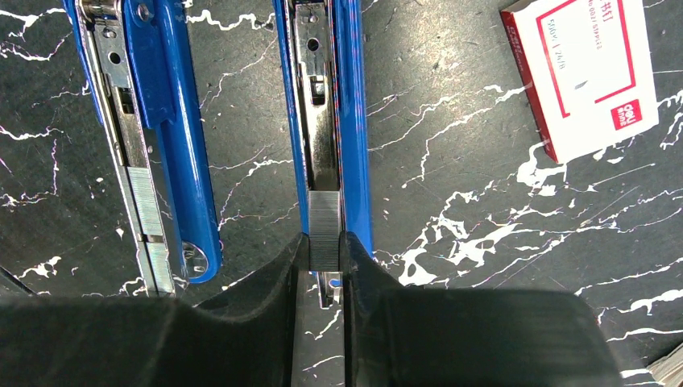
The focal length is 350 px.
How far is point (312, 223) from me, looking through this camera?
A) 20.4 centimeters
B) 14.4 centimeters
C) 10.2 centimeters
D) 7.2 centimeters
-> B
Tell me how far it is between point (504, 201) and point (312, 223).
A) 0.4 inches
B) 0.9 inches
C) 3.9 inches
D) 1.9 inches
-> C
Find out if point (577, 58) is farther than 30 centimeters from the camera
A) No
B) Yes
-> A
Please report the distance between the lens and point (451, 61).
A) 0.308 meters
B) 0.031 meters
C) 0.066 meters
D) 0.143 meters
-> D
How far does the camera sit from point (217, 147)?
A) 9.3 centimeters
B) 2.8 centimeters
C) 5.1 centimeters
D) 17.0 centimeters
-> D
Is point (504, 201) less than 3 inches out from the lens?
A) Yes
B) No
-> B
